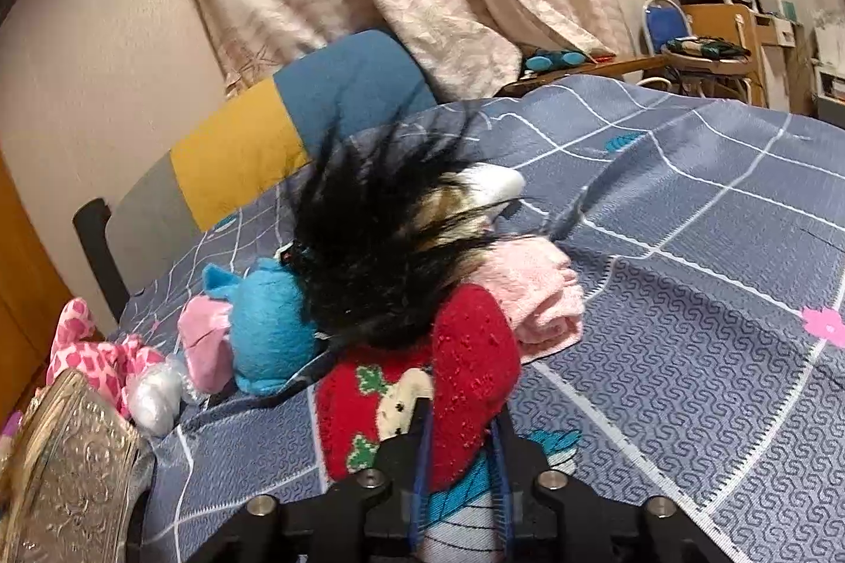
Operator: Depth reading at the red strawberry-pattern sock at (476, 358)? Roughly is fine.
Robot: Maybe 10 centimeters.
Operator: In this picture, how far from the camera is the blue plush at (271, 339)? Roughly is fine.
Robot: The blue plush at (271, 339) sits about 18 centimeters away.
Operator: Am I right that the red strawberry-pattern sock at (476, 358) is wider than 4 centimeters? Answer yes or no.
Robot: no
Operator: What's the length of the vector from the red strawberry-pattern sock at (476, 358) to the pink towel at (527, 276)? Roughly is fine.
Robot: Best guess: 5 centimeters.
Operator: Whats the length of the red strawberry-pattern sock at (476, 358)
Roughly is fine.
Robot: I'd say 5 centimeters.
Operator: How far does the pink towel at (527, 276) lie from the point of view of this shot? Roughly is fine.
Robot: It's about 14 centimeters away.
